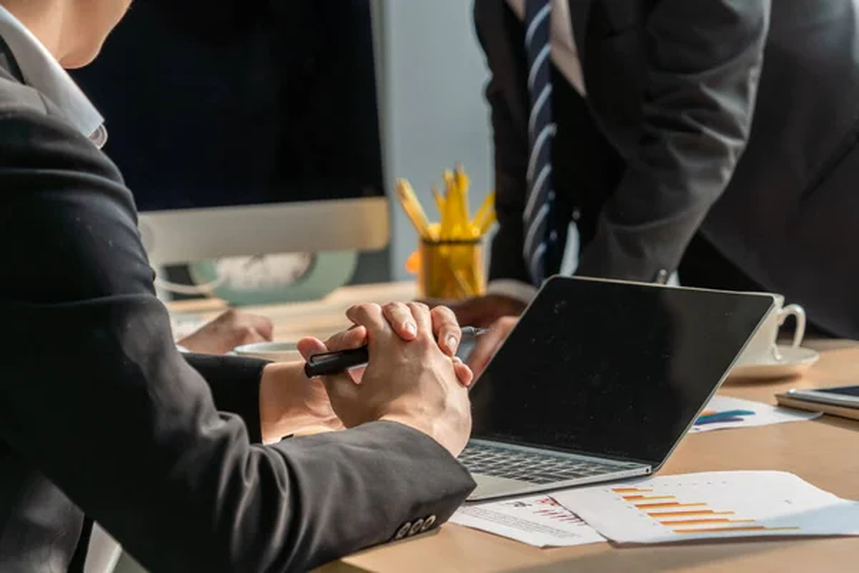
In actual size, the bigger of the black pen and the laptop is the laptop.
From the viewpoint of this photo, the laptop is 160 centimeters away.
